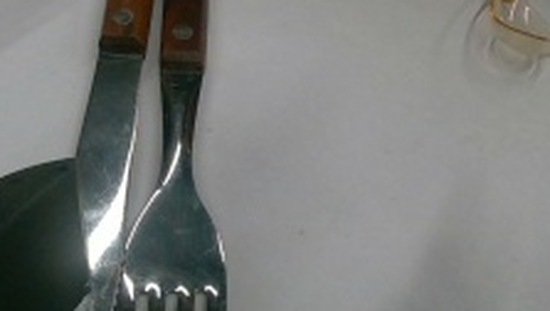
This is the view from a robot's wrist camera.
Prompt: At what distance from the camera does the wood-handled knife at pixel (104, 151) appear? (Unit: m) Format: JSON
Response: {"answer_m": 0.141}

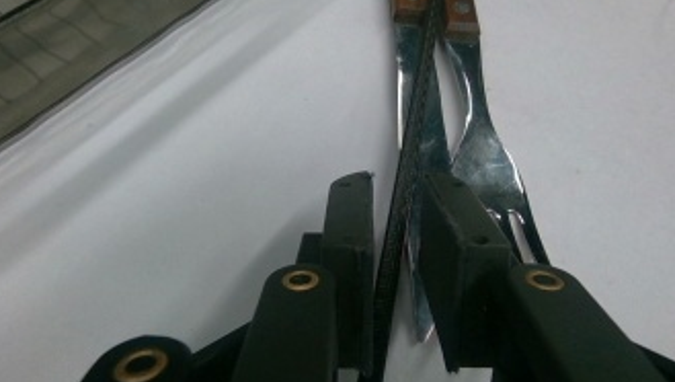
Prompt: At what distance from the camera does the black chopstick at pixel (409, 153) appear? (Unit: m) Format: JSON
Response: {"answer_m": 0.118}

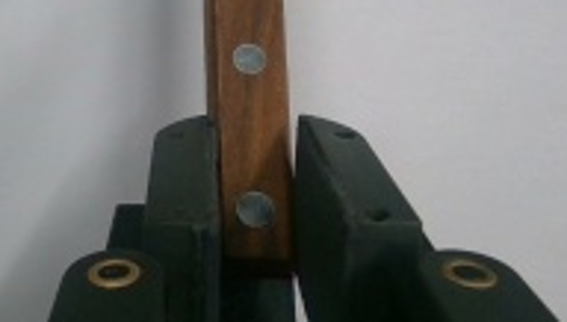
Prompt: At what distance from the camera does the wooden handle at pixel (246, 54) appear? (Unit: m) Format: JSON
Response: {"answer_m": 0.097}

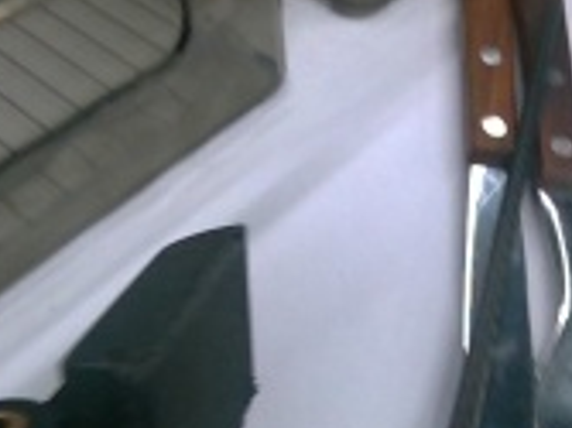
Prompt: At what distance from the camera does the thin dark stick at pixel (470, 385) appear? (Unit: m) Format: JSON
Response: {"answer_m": 0.153}

